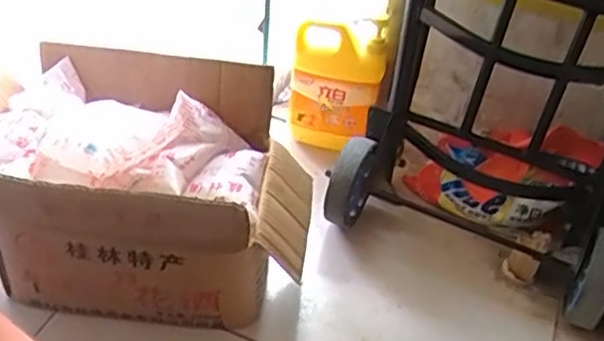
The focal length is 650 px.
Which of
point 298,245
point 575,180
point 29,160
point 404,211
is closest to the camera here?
point 29,160

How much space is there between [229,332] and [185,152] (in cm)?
24.0

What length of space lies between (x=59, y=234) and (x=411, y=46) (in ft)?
1.732

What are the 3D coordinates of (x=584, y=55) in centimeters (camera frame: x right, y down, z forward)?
(38.8, -15.8, 89.9)

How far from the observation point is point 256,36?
63.48 inches

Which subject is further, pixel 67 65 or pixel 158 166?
pixel 67 65

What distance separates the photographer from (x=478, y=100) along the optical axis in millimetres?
893

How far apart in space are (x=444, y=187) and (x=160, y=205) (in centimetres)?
49.0

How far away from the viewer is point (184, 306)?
2.588 feet

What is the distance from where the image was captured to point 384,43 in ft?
3.301

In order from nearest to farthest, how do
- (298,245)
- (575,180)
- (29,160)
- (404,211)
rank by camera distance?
(29,160)
(298,245)
(575,180)
(404,211)

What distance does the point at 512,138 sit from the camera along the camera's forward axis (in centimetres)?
98.5

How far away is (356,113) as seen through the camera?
42.42 inches

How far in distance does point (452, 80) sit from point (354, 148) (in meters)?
0.209

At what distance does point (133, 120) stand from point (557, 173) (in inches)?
23.33

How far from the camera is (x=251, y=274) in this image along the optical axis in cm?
77.9

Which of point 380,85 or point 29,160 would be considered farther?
point 380,85

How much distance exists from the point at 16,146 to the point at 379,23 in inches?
21.57

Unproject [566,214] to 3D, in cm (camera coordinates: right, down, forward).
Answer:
(37.1, 6.1, 91.9)

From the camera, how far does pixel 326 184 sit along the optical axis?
98.6 cm

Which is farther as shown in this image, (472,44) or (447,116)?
(447,116)

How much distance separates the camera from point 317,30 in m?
1.037

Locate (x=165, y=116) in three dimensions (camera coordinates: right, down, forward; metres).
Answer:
(-0.165, -0.065, 0.790)
